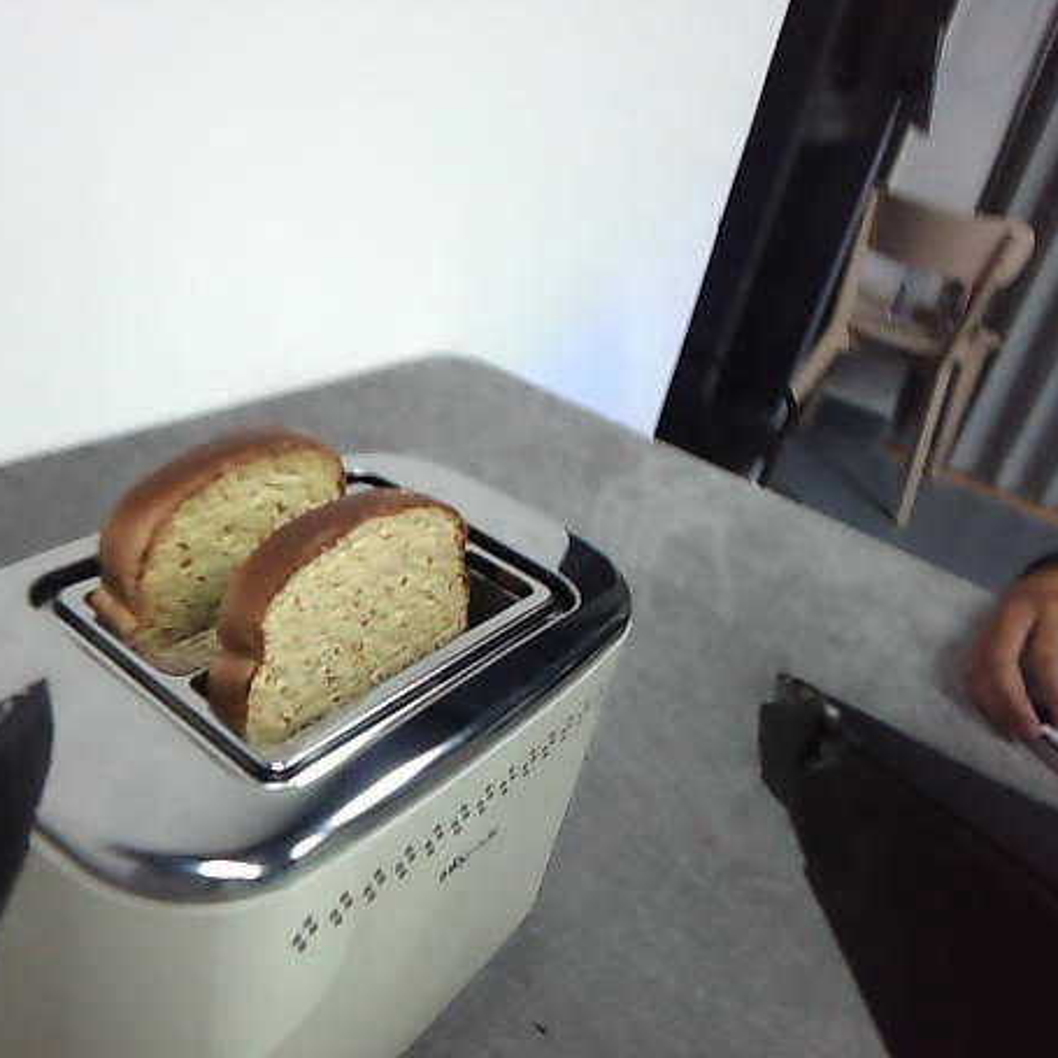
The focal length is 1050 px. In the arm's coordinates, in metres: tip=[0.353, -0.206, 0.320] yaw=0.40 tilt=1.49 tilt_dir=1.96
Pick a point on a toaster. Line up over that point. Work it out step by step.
Toaster: at (226, 896)
Going straight down, the gripper lands: below the picture
Offset right in the picture: about -0.027 m
Offset up in the picture: about 0.087 m
Picture right, in the arm's axes = (cos(yaw), sin(yaw)) = (cos(0.40), sin(0.40)) = (0.921, 0.389)
Picture up, in the arm's axes = (-sin(yaw), cos(yaw)) = (-0.389, 0.921)
Move = offset right * picture right + offset up * picture up = -0.027 * (0.921, 0.389) + 0.087 * (-0.389, 0.921) = (-0.059, 0.070) m
Goal = tip + move = (0.353, -0.206) + (-0.059, 0.070) = (0.294, -0.136) m
Distance to move = sqrt((-0.059)^2 + 0.070^2) = 0.092 m
Lined up to begin with (within 0.02 m)? 0.092 >= 0.02, so no
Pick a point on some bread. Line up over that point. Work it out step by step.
Bread: at (352, 594)
Going straight down, the gripper lands: below the picture
Offset right in the picture: about -0.005 m
Offset up in the picture: about 0.177 m
Picture right, in the arm's axes = (cos(yaw), sin(yaw)) = (cos(0.40), sin(0.40)) = (0.921, 0.389)
Picture up, in the arm's axes = (-sin(yaw), cos(yaw)) = (-0.389, 0.921)
Move = offset right * picture right + offset up * picture up = -0.005 * (0.921, 0.389) + 0.177 * (-0.389, 0.921) = (-0.073, 0.161) m
Goal = tip + move = (0.353, -0.206) + (-0.073, 0.161) = (0.280, -0.045) m
Distance to move = sqrt((-0.073)^2 + 0.161^2) = 0.177 m
Lined up to begin with (within 0.02 m)? 0.177 >= 0.02, so no
